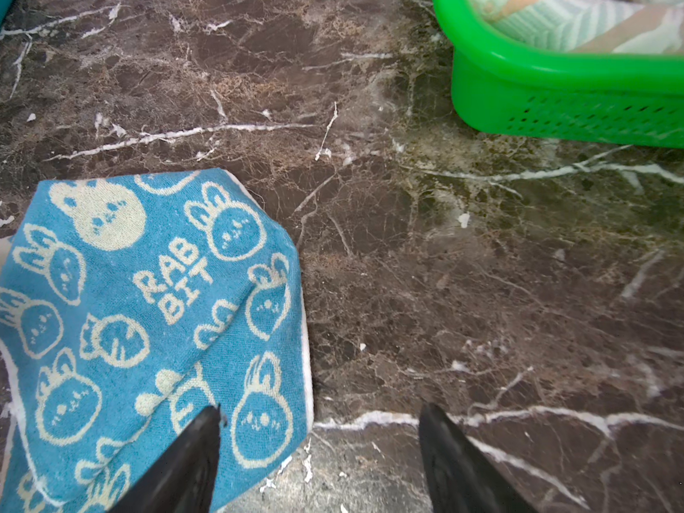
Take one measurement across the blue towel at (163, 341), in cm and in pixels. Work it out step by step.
Real size: about 25.1 cm
Endpoints: (2, 354), (305, 331)
Size in pixels = sqrt((305 - 2)^2 + (354 - 331)^2) = 304 px
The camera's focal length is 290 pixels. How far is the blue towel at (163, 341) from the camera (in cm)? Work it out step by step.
Depth = focal length * real size / size in pixels = 290 * 25.1 / 304 = 23.9 cm
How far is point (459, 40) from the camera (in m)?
0.15
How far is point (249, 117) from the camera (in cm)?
26.8
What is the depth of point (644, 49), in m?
0.14
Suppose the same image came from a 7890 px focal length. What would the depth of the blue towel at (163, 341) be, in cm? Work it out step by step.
Depth = focal length * real size / size in pixels = 7890 * 25.1 / 304 = 651.4 cm
